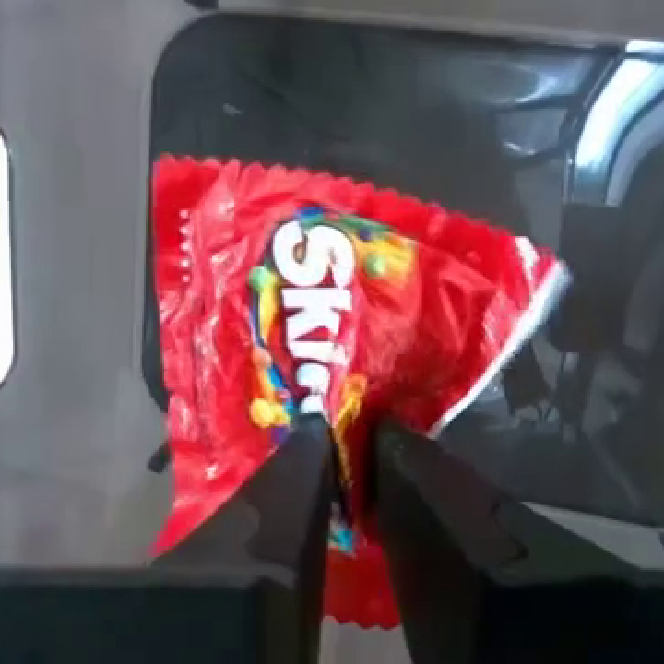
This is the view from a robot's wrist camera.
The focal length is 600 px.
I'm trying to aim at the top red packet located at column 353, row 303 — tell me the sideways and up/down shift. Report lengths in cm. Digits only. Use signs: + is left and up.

[+0.1, +2.8]

